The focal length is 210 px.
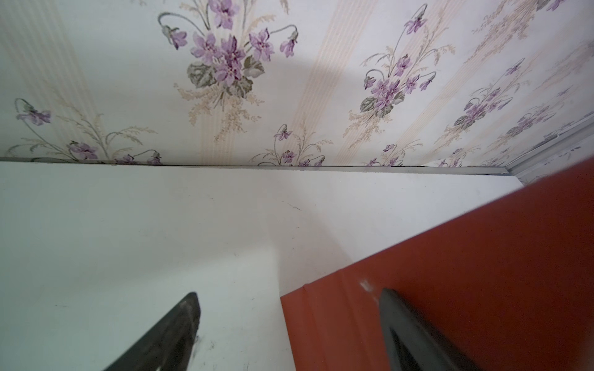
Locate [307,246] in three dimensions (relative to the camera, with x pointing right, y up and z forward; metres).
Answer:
(0.018, -0.073, 0.254)

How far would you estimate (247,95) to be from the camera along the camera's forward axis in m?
0.23

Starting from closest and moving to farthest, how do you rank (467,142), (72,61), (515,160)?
(72,61) < (467,142) < (515,160)

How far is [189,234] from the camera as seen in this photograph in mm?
212

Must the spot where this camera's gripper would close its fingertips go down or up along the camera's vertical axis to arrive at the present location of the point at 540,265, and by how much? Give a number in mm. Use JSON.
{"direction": "up", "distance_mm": 31}

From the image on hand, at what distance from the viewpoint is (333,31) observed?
20.2 cm

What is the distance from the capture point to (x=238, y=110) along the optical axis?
236 millimetres

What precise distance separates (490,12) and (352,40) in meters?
0.17

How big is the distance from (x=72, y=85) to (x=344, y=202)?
31.4 cm

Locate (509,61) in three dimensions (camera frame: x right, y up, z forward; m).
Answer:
(0.324, 0.170, 0.312)

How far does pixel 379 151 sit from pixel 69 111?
0.42 meters

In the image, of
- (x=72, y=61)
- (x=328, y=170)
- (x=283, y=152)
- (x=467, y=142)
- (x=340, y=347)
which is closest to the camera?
(x=340, y=347)

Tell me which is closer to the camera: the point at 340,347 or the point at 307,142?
the point at 340,347

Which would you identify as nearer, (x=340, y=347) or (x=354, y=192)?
(x=340, y=347)

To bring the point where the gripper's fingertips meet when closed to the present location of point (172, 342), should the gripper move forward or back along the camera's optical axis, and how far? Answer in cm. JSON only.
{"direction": "back", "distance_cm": 2.2}

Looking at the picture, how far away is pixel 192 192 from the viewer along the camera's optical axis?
23.6 cm

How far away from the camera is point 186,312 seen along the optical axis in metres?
0.08

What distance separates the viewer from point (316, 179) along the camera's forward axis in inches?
12.52

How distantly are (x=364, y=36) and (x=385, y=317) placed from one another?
23.6 cm

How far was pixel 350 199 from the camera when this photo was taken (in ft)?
1.05

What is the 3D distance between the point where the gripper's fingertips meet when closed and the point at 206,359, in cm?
13.1

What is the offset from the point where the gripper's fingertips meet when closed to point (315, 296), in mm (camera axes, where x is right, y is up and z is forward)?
(16, -28, 58)

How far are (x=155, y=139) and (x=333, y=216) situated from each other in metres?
0.24

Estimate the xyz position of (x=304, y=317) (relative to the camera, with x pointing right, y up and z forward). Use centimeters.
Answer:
(0.9, -10.2, 16.9)

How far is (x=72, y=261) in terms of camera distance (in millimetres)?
169

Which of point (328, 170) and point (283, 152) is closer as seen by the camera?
point (283, 152)
